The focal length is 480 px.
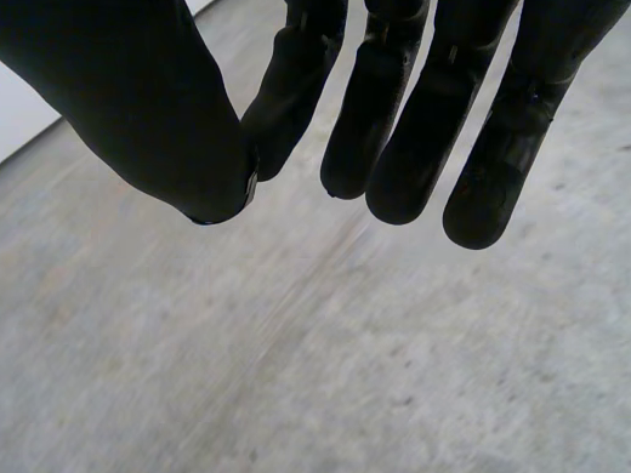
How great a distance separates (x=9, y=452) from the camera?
56.5cm

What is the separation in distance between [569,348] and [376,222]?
290 mm

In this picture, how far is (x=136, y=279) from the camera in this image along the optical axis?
673mm

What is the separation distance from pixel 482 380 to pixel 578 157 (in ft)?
1.260

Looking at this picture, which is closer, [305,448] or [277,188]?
[305,448]

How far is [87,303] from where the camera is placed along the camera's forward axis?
2.165ft

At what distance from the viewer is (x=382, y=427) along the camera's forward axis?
0.534 metres

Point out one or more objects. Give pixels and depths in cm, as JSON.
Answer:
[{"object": "grey wall", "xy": [427, 409], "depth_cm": 53.9}]

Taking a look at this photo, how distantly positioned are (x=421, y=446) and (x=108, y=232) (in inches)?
20.78

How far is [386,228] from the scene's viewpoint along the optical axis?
67.3 cm

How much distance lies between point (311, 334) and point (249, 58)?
0.556 meters

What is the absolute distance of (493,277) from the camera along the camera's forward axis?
61.7 cm

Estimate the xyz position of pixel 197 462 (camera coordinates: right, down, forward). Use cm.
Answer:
(-13.2, 25.3, 53.6)

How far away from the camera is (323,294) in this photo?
0.630m

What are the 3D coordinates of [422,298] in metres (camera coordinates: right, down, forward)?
(0.138, 0.080, 0.611)

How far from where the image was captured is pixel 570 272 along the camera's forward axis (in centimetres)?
60.8

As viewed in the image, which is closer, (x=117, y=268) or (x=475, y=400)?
(x=475, y=400)
